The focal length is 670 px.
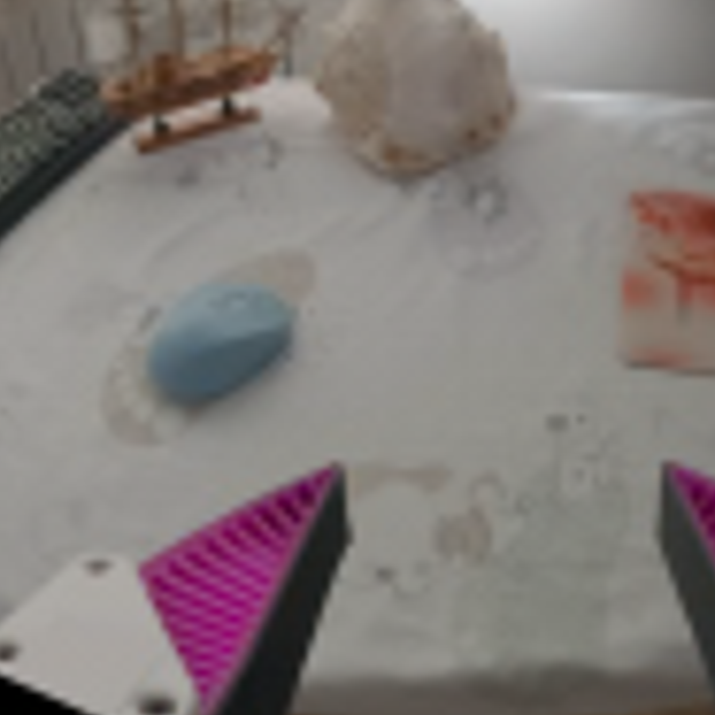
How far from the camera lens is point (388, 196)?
0.539m

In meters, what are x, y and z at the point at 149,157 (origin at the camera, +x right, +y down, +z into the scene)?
(-0.206, -0.179, 0.606)

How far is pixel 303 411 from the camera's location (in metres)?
0.403

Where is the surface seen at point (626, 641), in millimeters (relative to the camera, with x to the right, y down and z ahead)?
(120, 145, 290)

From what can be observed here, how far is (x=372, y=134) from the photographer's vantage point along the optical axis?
0.560 metres

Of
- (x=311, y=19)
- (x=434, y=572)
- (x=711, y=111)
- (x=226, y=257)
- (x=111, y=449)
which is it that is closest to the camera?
(x=434, y=572)

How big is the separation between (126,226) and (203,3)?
210mm

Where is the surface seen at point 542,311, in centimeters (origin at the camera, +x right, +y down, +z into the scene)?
(12.3, -3.0, 44.0)

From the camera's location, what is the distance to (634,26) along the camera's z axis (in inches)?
29.75

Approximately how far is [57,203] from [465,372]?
15.76 inches

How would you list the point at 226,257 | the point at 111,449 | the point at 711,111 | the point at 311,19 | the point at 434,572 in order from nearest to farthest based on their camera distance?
the point at 434,572
the point at 111,449
the point at 226,257
the point at 711,111
the point at 311,19

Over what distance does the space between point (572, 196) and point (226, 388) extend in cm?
32.0

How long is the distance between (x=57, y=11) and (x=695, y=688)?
1.059m

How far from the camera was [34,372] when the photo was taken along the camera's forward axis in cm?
42.9

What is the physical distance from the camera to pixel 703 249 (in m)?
0.465

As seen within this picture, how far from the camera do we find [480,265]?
1.563 feet

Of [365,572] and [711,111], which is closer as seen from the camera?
[365,572]

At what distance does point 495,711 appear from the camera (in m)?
0.296

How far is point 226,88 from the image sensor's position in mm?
601

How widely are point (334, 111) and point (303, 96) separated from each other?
9.7 cm

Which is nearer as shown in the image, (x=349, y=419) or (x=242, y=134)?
(x=349, y=419)

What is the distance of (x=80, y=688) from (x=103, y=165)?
1.977 ft
